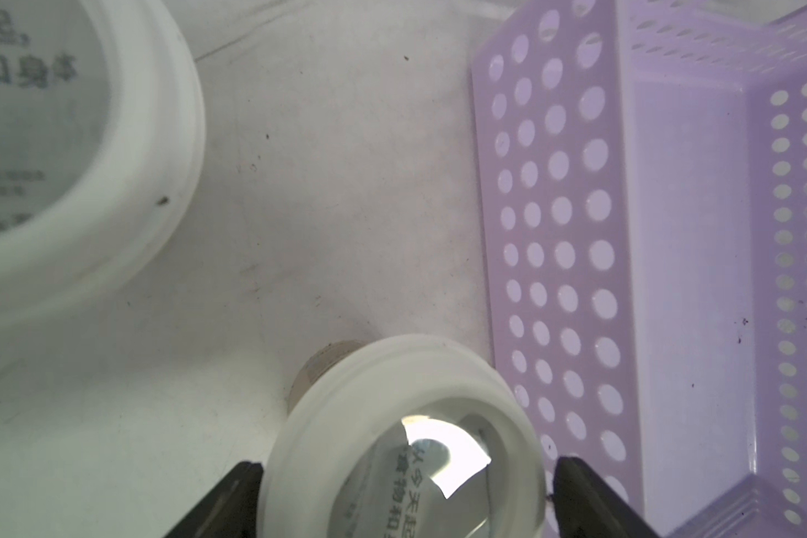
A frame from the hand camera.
Prompt: Left or right: where is the lilac basket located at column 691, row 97 relative to the jaws?
Response: right

Prompt: Please estimate how far the lilac basket lies ahead of the gripper tips along its pointing axis. Use millimetres. Roughly is fine.
Response: approx. 196 mm

Prompt: How much should the hand move up or down, in its own frame, to line up with the lilac basket (millimetres)? Roughly is fine.
Response: 69 mm up

